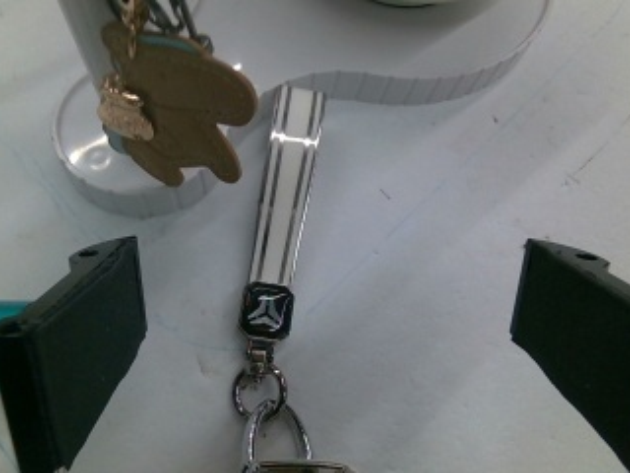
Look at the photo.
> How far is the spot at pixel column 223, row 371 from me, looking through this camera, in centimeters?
About 13.0 centimeters
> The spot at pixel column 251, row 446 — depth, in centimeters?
About 11.9 centimeters
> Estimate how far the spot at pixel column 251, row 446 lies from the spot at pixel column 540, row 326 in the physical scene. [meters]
About 0.081 meters
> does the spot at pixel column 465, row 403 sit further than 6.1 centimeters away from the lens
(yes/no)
Yes
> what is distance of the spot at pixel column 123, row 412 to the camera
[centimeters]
About 12.1 centimeters
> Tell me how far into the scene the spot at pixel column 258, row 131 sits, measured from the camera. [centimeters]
About 16.4 centimeters
